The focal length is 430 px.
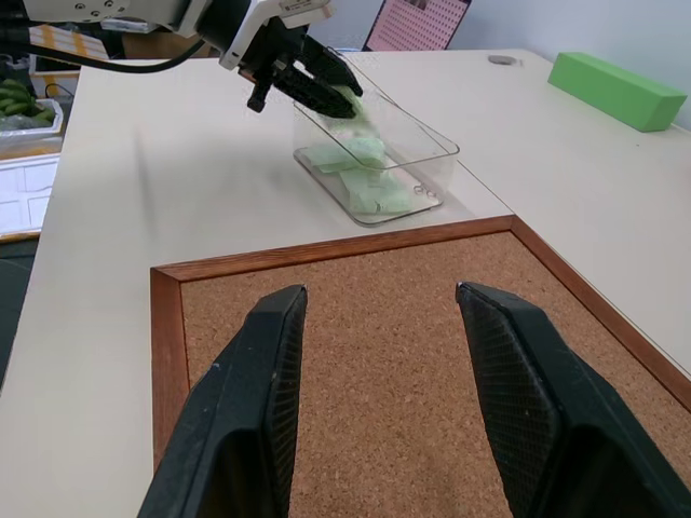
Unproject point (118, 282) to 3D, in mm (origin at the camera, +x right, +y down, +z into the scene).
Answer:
(-141, 14, 269)

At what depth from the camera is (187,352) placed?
9.16 inches

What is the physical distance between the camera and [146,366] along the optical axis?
0.226 m

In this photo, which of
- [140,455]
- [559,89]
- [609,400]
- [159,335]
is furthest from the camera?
[559,89]

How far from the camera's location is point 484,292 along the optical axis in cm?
8.8

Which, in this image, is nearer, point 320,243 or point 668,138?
point 320,243

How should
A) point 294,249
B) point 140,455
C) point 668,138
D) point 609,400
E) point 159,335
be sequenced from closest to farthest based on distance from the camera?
point 609,400 < point 140,455 < point 159,335 < point 294,249 < point 668,138

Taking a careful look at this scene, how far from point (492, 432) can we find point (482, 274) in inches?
9.21

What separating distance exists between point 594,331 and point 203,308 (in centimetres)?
24.8

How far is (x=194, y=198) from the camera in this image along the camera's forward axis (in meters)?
0.349

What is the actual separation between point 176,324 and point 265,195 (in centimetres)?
14.8

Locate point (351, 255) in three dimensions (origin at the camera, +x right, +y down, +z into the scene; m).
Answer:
(0.008, -0.003, 0.307)

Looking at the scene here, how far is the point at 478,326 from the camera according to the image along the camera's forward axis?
0.288 feet

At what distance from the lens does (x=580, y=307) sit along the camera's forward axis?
0.289 m

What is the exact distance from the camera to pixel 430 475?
0.193m

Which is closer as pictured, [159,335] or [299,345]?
[299,345]

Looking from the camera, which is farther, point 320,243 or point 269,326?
point 320,243

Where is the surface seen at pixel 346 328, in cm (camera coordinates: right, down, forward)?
(0.3, 4.1, 25.3)

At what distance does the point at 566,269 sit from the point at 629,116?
1.387 ft

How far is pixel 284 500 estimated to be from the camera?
0.228ft

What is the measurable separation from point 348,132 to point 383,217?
0.092m

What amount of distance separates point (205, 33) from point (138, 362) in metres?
0.231

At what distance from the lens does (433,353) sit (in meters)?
0.245
